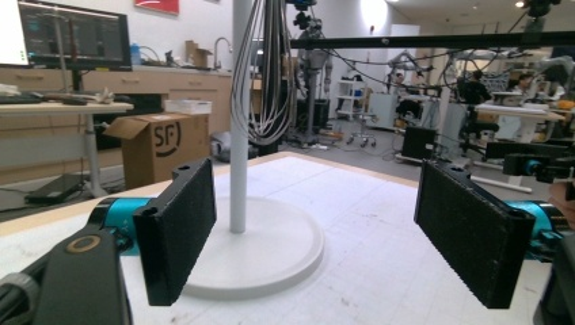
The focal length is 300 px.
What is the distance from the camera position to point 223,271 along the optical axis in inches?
11.01

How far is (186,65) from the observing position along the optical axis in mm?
3096

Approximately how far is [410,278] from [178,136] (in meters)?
1.81

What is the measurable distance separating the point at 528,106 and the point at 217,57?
3404 mm

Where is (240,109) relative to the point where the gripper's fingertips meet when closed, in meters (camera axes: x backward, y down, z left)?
(-0.195, -0.064, 0.059)

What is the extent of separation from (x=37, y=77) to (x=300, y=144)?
2.58m

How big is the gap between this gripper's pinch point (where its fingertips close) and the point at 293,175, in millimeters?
489

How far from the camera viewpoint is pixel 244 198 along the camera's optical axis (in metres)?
0.34

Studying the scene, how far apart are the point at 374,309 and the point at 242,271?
0.13 metres

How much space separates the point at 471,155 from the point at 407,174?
5.025 feet

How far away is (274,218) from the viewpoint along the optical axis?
1.285 ft

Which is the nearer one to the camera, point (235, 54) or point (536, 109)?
point (235, 54)

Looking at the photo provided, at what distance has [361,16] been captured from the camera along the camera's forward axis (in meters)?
5.33

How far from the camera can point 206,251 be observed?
0.31m

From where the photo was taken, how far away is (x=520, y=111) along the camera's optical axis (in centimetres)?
246.2

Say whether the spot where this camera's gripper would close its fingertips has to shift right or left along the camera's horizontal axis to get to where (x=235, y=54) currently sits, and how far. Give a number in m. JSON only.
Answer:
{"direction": "left", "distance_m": 0.062}

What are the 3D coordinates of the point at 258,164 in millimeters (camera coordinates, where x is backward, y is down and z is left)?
(-662, 4, 66)

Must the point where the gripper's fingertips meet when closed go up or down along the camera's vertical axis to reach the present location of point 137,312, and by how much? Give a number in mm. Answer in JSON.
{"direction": "down", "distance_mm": 115}

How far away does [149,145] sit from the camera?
5.667 ft

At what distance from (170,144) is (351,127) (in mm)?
3740

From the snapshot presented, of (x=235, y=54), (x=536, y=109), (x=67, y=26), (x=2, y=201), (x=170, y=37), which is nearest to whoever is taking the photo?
(x=235, y=54)

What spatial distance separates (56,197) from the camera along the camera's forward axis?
5.878 ft

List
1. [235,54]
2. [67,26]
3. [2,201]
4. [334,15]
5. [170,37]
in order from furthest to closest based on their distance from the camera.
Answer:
[334,15] → [170,37] → [2,201] → [67,26] → [235,54]

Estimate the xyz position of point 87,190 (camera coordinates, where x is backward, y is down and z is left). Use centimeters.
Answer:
(-193.7, 18.4, 132.8)

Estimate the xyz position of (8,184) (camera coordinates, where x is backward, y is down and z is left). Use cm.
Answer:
(-195.8, 15.0, 186.8)

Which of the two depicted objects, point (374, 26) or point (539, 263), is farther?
point (374, 26)

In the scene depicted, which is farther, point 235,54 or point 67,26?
point 67,26
